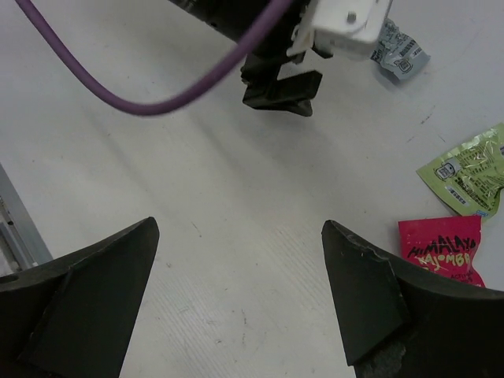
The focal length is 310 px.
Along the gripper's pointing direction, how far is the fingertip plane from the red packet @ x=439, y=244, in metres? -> 0.083m
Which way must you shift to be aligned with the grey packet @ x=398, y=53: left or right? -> right
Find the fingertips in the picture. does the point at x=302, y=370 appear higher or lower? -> lower
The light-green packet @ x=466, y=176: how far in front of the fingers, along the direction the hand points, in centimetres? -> 16.0cm
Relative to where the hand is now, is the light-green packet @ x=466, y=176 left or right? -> right
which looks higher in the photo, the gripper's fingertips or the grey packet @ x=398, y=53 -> the grey packet @ x=398, y=53
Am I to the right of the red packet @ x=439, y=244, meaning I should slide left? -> nope
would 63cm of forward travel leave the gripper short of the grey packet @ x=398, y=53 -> nope
